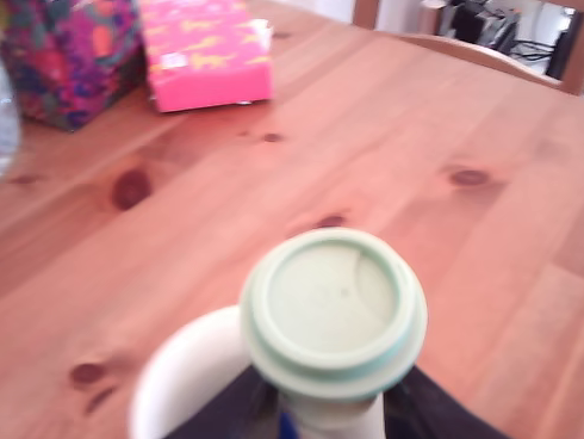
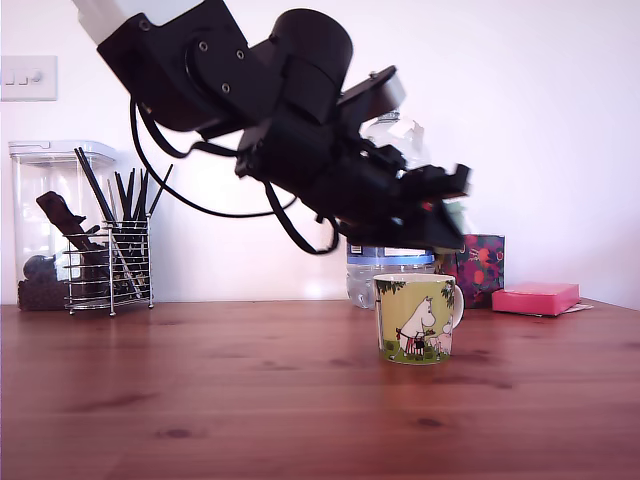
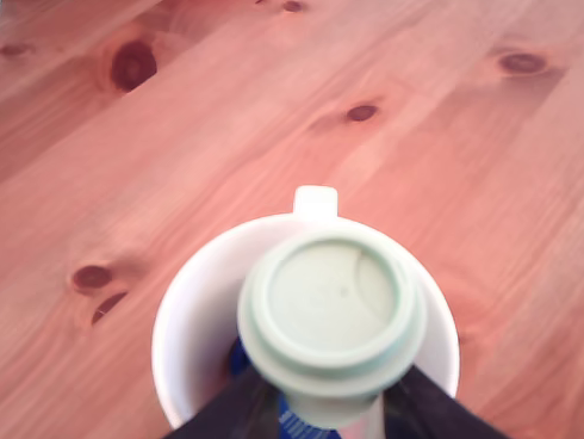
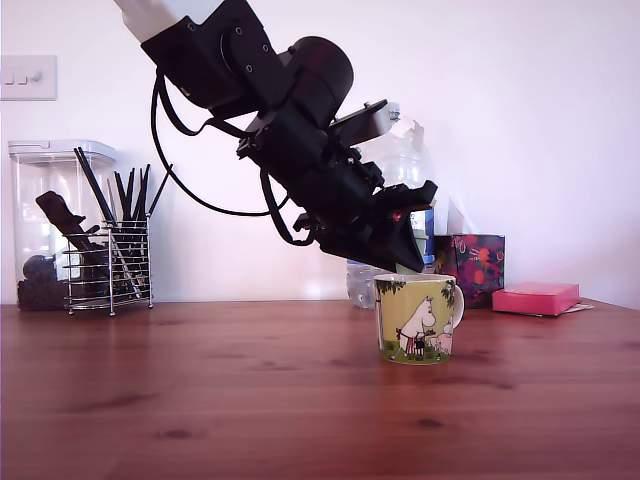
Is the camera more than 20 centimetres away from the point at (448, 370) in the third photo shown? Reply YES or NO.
NO
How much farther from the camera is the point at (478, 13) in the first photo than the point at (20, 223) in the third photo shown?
86.6 centimetres
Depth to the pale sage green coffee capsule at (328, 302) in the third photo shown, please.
approximately 9.9 centimetres
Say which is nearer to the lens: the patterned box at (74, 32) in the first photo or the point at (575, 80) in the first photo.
the patterned box at (74, 32) in the first photo
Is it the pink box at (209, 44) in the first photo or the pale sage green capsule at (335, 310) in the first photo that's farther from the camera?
the pink box
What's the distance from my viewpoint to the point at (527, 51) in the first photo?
approximately 114.2 centimetres
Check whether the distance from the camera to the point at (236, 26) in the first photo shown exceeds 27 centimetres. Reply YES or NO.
YES
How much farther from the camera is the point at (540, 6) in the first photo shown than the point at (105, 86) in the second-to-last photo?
80.4 centimetres
